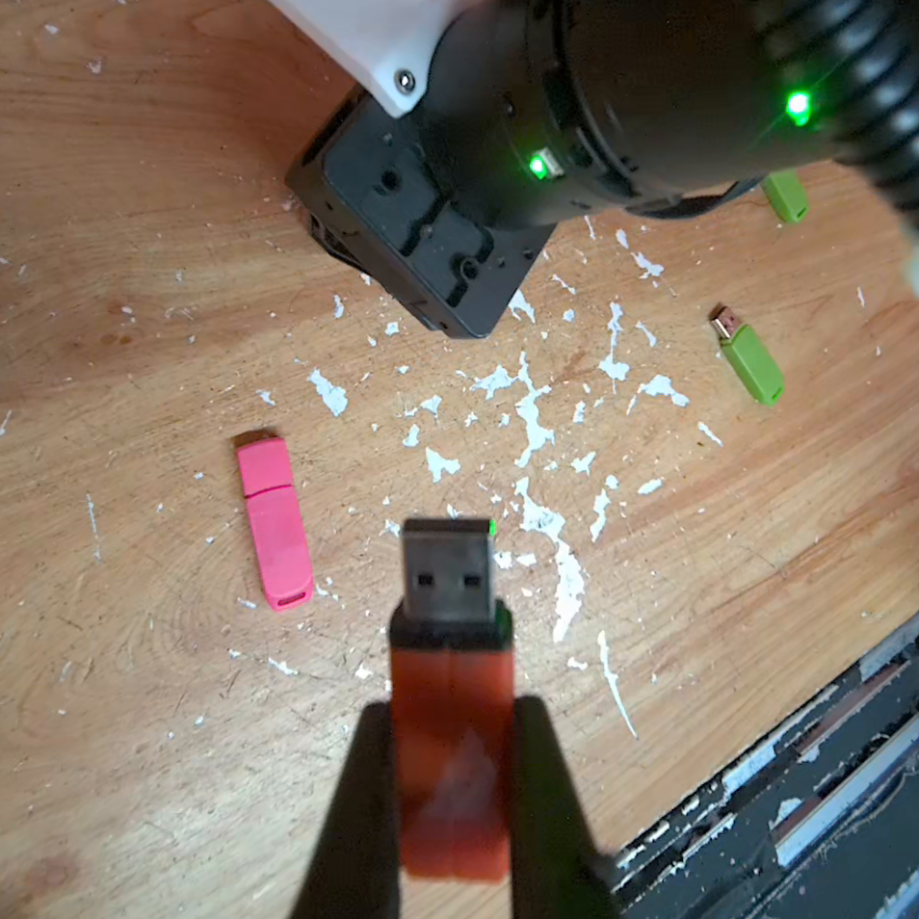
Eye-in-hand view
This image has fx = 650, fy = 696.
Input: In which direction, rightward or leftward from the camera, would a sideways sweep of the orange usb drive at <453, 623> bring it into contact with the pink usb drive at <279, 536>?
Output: Leftward
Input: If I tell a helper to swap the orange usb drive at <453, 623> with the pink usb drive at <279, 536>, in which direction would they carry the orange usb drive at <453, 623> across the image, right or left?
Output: Left
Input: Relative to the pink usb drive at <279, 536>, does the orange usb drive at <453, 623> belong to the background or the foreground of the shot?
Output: The foreground
